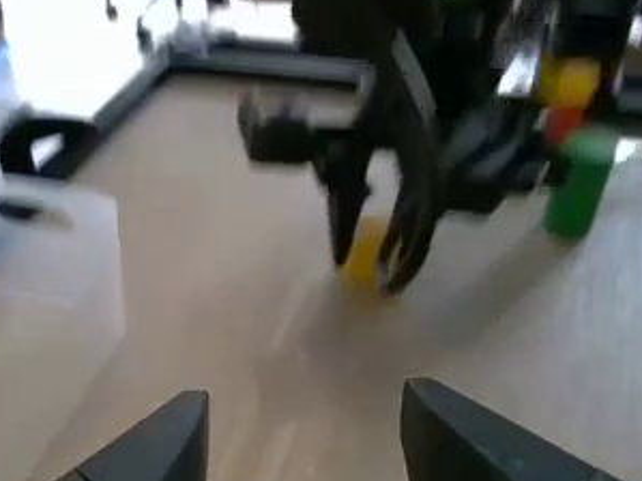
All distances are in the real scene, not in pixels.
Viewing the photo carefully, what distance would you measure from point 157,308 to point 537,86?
370 millimetres

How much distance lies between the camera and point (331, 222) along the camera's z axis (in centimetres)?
41.0

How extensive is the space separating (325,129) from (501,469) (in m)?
0.298

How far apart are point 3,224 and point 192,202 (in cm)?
14.6

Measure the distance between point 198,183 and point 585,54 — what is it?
315 millimetres

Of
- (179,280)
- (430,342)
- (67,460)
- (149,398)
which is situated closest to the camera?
(67,460)

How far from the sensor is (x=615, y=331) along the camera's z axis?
16.23 inches

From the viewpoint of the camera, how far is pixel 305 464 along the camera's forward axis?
0.334m

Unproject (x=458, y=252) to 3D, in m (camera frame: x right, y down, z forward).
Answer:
(0.086, 0.009, 0.467)

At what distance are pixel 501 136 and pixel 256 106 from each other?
0.388 ft

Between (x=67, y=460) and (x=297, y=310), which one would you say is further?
(x=297, y=310)

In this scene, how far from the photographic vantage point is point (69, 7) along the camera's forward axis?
329.9cm

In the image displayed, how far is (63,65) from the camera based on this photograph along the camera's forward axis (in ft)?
9.103

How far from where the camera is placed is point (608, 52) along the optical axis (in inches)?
22.76

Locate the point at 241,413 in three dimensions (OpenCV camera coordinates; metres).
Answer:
(-0.042, 0.091, 0.357)

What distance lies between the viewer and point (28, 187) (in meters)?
0.382

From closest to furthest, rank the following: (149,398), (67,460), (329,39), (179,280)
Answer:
(329,39)
(67,460)
(149,398)
(179,280)

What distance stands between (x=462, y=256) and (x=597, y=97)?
22.6 centimetres

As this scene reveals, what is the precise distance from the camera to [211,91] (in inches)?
25.64

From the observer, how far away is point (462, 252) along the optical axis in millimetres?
467

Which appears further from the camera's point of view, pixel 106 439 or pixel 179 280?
pixel 179 280

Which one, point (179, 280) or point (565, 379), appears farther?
point (179, 280)

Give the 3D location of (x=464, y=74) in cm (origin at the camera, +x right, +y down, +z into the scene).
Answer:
(6.6, -7.8, 34.8)
